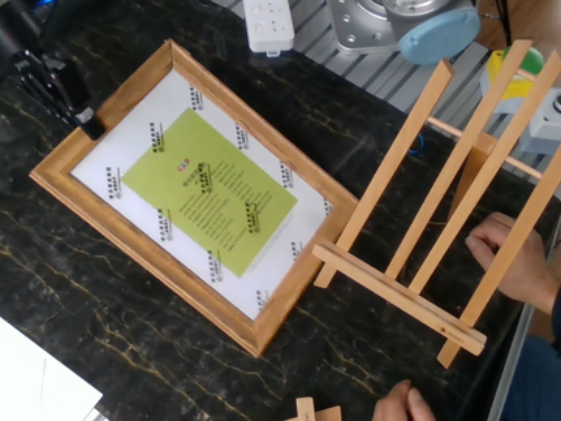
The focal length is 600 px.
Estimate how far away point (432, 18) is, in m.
0.828
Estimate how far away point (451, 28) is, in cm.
83.9
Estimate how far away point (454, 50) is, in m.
0.895
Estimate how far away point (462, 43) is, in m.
0.884
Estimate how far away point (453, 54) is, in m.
0.905
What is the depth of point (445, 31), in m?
0.844
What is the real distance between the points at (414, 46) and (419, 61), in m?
0.048
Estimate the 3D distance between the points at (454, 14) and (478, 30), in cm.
6.2
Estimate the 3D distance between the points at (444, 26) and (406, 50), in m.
0.064
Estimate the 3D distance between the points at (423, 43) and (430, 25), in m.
0.033
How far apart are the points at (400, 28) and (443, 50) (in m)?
0.074
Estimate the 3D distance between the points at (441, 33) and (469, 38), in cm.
5.8
